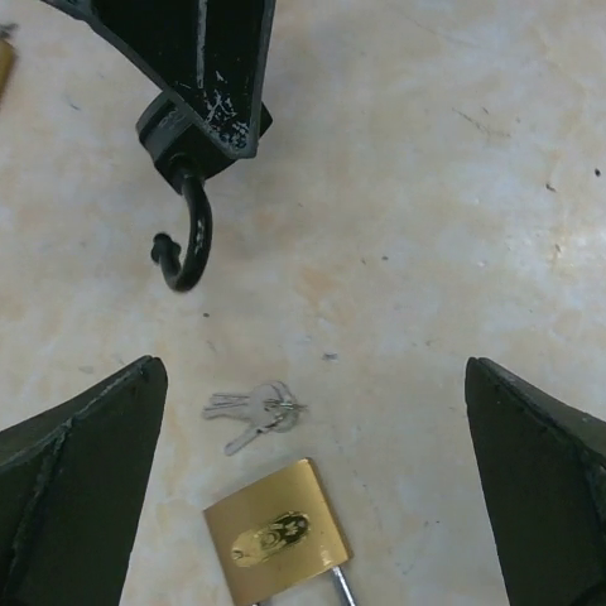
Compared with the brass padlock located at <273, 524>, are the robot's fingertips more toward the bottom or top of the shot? The robot's fingertips are closer to the top edge than the brass padlock located at <273, 524>.
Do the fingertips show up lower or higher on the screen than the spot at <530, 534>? In the photo, the fingertips appear higher than the spot at <530, 534>.
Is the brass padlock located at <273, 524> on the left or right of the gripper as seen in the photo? Left, that's it.
